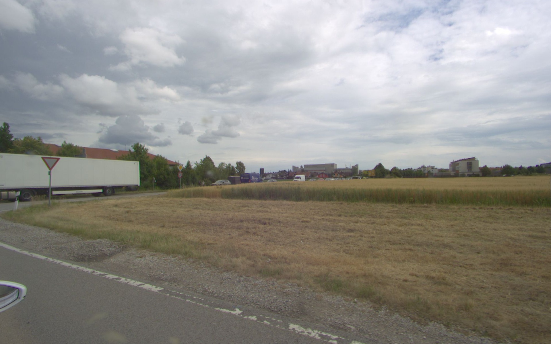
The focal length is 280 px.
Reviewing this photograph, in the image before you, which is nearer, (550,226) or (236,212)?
(550,226)

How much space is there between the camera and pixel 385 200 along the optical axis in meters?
17.9

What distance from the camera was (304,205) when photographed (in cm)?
1610

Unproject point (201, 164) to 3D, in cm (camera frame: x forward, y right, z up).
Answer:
(6449, -1706, 288)

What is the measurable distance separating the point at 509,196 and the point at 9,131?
55984 millimetres

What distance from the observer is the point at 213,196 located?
75.0ft

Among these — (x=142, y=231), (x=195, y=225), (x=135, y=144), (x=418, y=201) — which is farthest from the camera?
(x=135, y=144)

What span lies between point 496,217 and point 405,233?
18.9ft

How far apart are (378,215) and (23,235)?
40.7 feet

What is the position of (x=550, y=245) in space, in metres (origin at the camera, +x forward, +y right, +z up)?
(6.76, 6.60, -1.59)

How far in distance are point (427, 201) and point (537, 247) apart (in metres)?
10.2

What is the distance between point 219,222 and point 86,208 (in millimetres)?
10310

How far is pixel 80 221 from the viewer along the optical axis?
10608 millimetres

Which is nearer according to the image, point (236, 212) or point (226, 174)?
point (236, 212)

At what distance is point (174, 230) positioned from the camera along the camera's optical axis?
9.02 m

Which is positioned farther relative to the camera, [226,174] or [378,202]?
[226,174]

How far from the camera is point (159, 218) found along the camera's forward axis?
468 inches

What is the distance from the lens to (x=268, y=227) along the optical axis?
31.6 feet

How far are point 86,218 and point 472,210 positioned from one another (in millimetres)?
17247

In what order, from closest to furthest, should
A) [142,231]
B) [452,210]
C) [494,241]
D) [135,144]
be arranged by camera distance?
[494,241], [142,231], [452,210], [135,144]

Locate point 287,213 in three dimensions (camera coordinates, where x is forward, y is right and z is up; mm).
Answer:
(13028, 555, -1634)

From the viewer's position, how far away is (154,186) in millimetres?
50384

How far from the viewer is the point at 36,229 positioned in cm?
892
